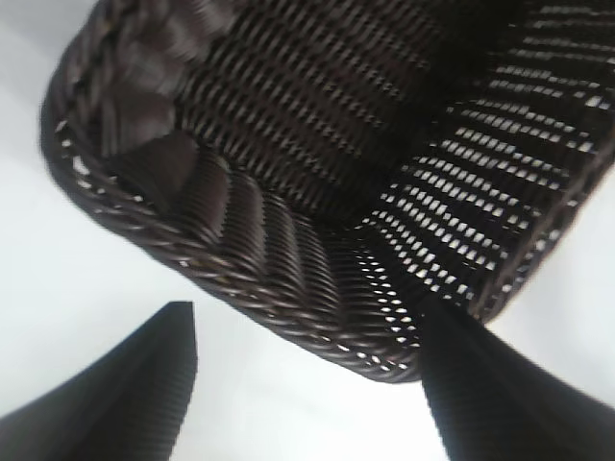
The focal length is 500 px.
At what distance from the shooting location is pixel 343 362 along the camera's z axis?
0.205 metres

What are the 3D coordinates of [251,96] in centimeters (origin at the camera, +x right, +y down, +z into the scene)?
(-3.3, -6.4, 26.3)

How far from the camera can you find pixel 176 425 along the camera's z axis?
4.11 inches

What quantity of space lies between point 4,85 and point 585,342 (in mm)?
393

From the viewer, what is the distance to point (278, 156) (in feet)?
0.898

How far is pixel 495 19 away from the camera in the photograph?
28.0cm

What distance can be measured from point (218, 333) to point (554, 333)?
232mm

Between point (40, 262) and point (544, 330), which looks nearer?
point (40, 262)

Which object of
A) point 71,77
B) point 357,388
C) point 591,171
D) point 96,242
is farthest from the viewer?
point 357,388

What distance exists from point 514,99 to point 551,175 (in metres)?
0.061

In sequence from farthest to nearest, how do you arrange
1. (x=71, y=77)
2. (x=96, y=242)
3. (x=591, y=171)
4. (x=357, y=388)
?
(x=357, y=388) → (x=96, y=242) → (x=591, y=171) → (x=71, y=77)

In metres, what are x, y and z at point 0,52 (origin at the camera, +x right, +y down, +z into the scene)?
(-0.147, -0.078, 0.236)

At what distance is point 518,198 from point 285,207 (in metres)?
0.117

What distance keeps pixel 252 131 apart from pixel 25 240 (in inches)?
5.18

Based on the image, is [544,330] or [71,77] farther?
[544,330]

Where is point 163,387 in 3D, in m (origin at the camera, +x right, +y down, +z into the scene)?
(-0.028, 0.032, 0.093)

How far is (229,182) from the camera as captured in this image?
0.795 ft

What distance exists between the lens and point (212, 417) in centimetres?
31.4

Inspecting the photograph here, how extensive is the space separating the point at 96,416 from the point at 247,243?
13.6 centimetres

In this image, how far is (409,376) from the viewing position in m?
0.216

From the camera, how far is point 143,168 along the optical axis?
0.617 feet

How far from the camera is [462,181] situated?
0.266 meters

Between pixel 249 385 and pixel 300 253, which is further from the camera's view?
pixel 249 385
